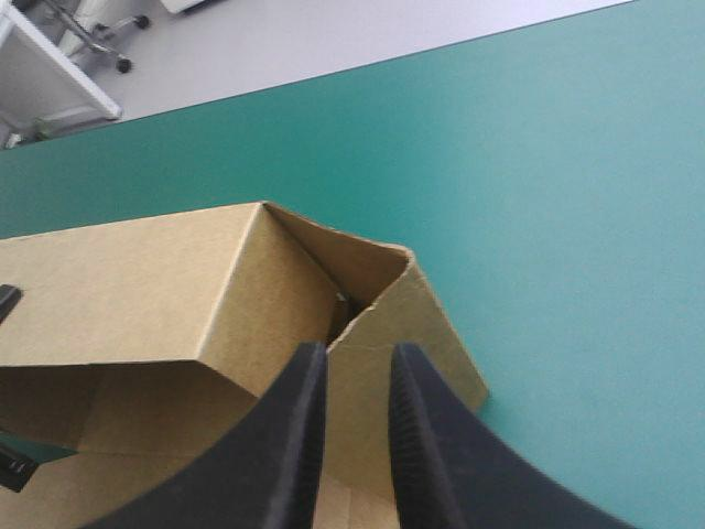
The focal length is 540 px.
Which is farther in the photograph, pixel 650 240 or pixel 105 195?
pixel 105 195

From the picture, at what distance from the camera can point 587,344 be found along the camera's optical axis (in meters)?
0.374

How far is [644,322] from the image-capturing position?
36.6cm

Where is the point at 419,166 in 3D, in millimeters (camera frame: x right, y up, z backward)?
(63, 67, -506)

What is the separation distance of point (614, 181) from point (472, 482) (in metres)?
0.405

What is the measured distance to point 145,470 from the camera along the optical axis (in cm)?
45.5

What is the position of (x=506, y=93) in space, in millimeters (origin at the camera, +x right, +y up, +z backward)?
(143, 135, -506)

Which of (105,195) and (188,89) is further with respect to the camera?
(188,89)

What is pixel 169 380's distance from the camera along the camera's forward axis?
0.492m

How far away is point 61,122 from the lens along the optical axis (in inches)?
105.23

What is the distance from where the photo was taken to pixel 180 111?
716 mm

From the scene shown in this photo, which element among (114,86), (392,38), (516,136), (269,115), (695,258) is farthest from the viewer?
(114,86)

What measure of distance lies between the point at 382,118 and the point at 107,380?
37.0cm

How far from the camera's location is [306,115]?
1.987 feet

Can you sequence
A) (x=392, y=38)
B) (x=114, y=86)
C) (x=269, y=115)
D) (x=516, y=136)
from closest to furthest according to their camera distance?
(x=516, y=136) → (x=269, y=115) → (x=392, y=38) → (x=114, y=86)

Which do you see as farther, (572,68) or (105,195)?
(105,195)

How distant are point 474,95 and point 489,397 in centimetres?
28.4

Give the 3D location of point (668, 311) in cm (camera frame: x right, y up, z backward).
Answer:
(20.9, -4.8, -36.3)

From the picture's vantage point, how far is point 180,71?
101.98 inches

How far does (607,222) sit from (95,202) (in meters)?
0.591

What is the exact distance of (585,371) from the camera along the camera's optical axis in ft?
1.201

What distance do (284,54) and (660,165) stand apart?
209.5 cm

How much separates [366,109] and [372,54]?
1.595 metres
